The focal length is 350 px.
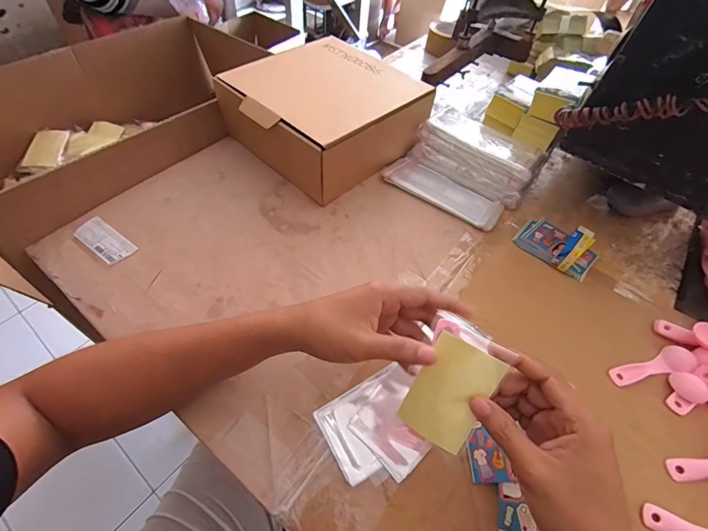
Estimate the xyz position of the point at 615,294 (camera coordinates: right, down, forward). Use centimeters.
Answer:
(36.4, 4.0, 48.3)

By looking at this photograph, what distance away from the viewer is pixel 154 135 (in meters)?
0.530

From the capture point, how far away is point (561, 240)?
1.713 ft

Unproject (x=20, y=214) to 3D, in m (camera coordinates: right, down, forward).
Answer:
(-0.439, -0.067, 0.459)

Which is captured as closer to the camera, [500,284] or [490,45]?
[500,284]

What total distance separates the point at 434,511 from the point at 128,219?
1.735 ft

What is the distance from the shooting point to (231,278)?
45.0 centimetres

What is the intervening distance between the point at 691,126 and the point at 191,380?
59.9 centimetres

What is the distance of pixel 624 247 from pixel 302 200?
502 mm

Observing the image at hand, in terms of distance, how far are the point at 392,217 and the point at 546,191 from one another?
292 millimetres

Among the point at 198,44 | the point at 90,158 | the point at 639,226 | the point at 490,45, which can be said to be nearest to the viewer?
the point at 90,158

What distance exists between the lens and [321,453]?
0.343 m

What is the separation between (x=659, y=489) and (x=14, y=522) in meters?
1.309

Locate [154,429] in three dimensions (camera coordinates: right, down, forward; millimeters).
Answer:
(-654, 537, 1142)

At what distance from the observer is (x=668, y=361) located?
1.372 feet

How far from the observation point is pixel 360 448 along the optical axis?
34.8 cm

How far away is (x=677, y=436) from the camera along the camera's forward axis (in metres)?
0.371

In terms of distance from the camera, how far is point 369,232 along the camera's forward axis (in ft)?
1.666

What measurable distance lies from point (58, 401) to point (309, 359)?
22.8 centimetres

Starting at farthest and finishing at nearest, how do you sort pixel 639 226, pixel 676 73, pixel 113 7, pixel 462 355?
pixel 113 7 → pixel 639 226 → pixel 676 73 → pixel 462 355

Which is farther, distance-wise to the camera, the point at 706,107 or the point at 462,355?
the point at 706,107

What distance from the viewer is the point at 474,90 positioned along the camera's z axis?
2.663 feet

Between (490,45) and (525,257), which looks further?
(490,45)
